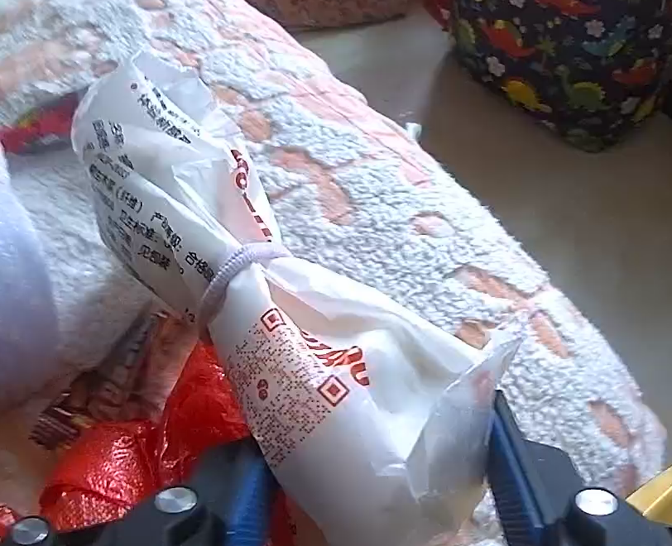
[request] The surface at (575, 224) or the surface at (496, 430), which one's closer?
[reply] surface at (496, 430)
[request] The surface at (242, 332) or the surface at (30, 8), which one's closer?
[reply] surface at (242, 332)
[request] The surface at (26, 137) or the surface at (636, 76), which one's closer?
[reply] surface at (26, 137)
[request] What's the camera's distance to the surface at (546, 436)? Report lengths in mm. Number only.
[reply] 155
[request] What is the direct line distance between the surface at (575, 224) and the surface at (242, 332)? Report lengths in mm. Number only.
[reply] 903
